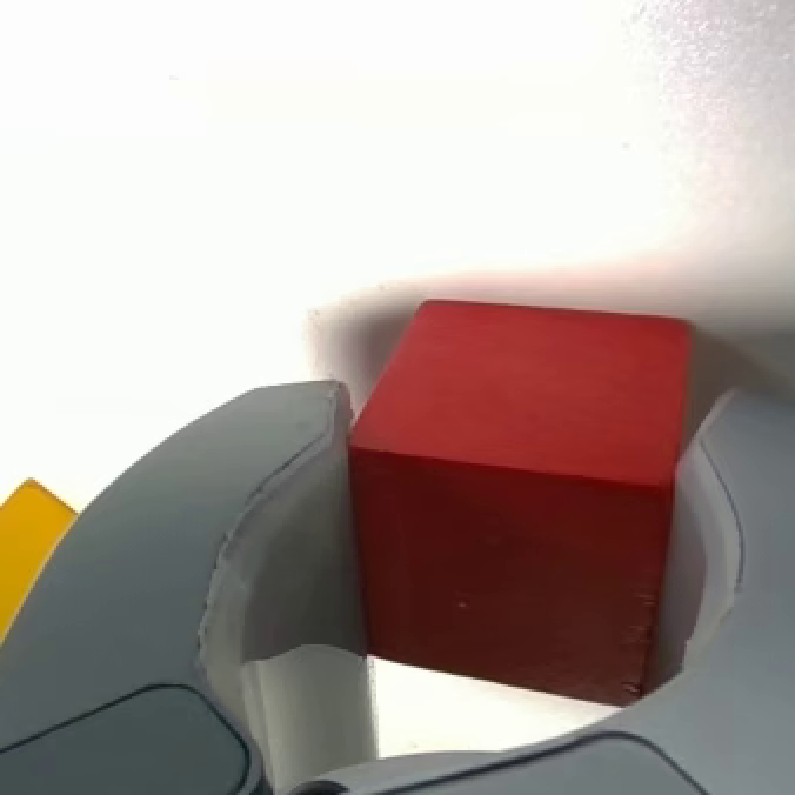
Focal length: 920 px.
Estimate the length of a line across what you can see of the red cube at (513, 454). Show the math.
Real span ≈ 5.3 cm
Endpoints: (484, 678), (533, 310)
Span in the image = √((533 - 484)² + (678 - 310)²) = 371 px
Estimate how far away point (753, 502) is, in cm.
8.3
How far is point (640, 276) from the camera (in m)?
0.13
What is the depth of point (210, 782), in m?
0.07
